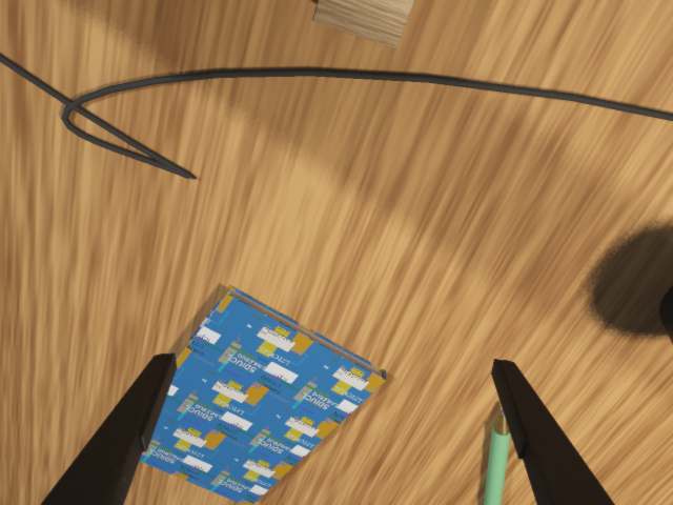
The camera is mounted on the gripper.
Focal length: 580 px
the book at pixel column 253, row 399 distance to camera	43.5 centimetres.
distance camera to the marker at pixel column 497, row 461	46.3 centimetres.
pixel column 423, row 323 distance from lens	40.5 centimetres.
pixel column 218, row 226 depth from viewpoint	36.6 centimetres.
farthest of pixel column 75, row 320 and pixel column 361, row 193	Pixel column 75, row 320.
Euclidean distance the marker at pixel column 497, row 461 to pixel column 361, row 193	25.9 centimetres.
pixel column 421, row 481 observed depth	50.1 centimetres.
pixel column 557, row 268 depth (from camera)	37.8 centimetres.
